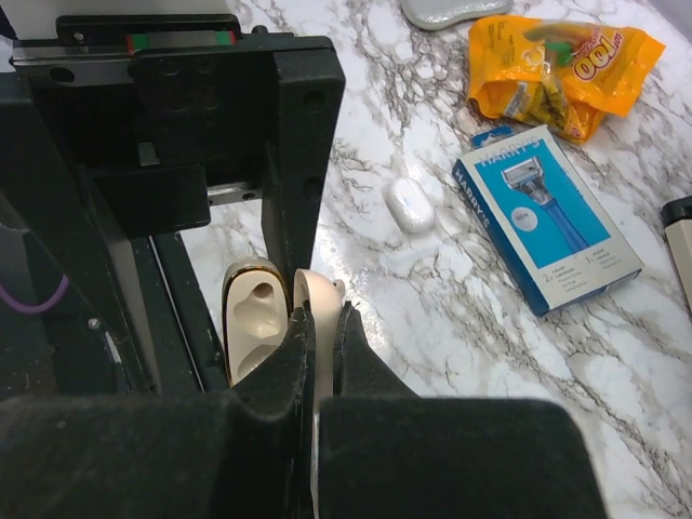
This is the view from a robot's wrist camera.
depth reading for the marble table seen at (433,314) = 43.8 centimeters
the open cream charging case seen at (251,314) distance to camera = 14.4 centimeters
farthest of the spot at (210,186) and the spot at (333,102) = the spot at (210,186)
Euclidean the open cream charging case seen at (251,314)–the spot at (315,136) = 6.3 centimeters
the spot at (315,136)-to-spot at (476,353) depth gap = 28.3 centimeters
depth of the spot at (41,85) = 11.7 centimeters
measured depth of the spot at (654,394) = 40.9 centimeters
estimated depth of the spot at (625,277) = 42.0 centimeters
